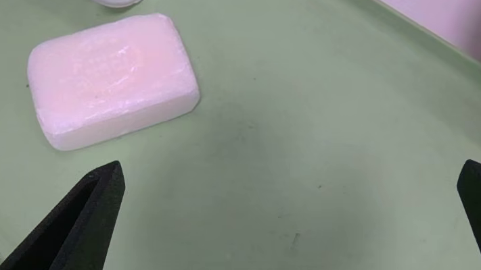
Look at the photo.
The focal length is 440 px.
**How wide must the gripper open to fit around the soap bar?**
84 mm.

